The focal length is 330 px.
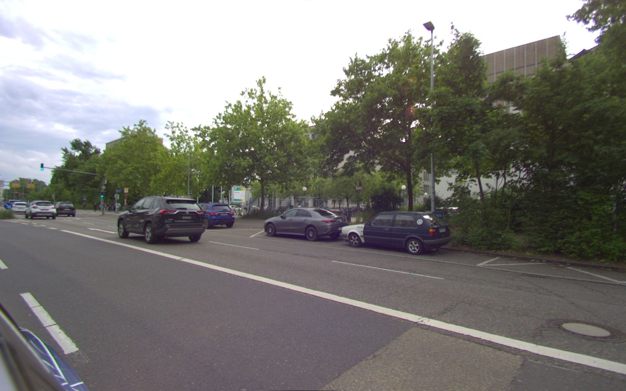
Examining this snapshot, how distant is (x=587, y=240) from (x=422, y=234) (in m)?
4.32

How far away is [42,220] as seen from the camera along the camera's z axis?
91.2 ft

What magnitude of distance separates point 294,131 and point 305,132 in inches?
64.7

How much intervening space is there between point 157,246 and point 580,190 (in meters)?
12.9

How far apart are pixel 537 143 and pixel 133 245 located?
14.1 metres

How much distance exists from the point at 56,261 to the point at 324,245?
8.91m

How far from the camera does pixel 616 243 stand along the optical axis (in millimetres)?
8853

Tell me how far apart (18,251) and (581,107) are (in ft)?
54.2

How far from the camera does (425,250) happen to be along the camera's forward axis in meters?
10.5

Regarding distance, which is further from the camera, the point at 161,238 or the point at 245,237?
the point at 245,237

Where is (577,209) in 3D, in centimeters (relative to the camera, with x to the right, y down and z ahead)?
(782, 42, 943)

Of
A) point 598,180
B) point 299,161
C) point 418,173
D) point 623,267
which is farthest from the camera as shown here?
point 299,161

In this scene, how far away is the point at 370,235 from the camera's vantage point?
1186 cm

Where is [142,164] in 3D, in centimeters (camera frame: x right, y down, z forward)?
(-2343, -411, 4600)

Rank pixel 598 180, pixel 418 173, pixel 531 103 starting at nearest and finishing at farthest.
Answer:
pixel 598 180, pixel 531 103, pixel 418 173

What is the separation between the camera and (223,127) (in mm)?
29559

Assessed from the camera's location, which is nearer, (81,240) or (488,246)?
(488,246)

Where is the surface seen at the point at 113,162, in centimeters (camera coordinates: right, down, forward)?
(-2675, -430, 4466)

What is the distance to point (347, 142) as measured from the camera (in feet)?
60.0

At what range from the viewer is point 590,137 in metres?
8.68

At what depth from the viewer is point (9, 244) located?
1173 cm

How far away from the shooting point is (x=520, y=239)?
10756 mm

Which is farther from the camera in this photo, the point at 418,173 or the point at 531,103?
the point at 418,173
